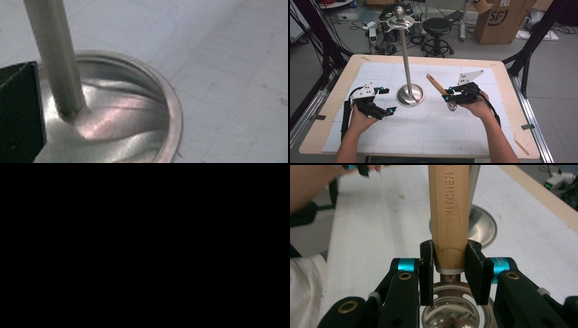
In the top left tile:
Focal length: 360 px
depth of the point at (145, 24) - 13.3 inches
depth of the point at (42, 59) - 8.4 inches
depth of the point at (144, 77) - 11.2 inches
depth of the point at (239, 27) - 13.1 inches
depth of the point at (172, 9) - 14.0 inches
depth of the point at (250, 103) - 10.4 inches
